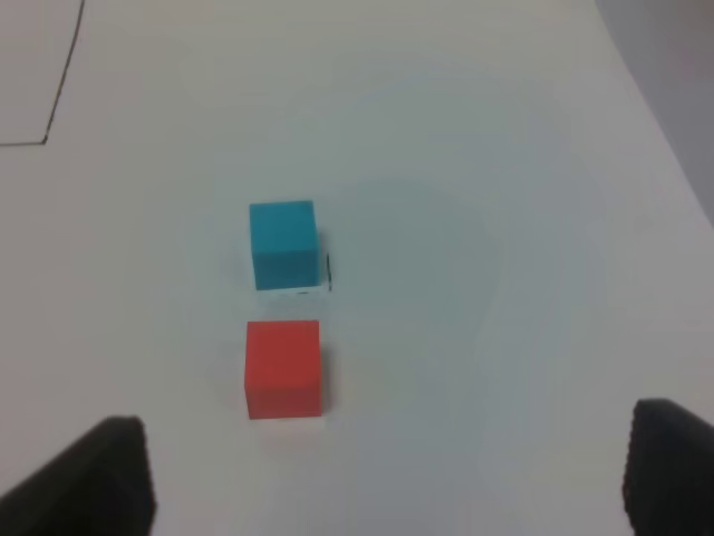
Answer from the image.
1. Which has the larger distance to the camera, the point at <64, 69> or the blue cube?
point at <64, 69>
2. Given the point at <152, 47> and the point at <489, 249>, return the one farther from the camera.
point at <152, 47>
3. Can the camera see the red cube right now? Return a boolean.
True
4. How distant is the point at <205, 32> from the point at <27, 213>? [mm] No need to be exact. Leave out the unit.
234
